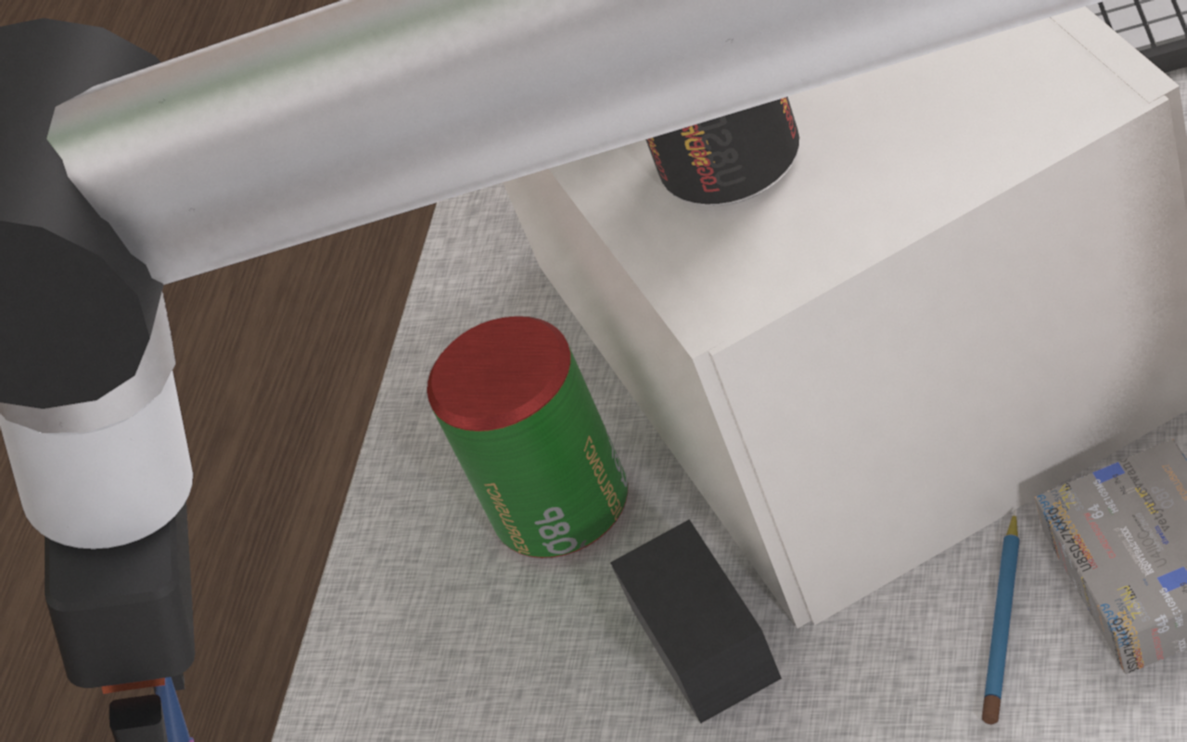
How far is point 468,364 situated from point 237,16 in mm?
2088

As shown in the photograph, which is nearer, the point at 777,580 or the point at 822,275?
the point at 822,275

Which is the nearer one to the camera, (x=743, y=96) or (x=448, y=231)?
(x=743, y=96)

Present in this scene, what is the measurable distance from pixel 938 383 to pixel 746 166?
13.4cm

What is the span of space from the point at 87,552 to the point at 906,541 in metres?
0.43

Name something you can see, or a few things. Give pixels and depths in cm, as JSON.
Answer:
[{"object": "block", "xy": [696, 620], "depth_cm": 110.1}, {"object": "pen", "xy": [1001, 624], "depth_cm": 108.9}]

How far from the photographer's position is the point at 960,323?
1.05 m

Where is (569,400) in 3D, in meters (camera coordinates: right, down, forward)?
(-0.011, 0.014, 1.145)

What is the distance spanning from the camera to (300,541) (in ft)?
8.09

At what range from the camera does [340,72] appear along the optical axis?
0.70 m

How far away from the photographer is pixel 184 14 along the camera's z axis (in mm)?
3191

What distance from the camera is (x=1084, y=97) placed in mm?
1032

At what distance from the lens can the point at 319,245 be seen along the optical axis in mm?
2781

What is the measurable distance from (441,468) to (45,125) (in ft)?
1.79

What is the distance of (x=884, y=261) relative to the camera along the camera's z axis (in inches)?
39.48

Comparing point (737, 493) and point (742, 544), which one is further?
point (742, 544)

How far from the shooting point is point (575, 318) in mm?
1319

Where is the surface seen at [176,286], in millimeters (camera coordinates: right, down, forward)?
(-495, -101, 2808)
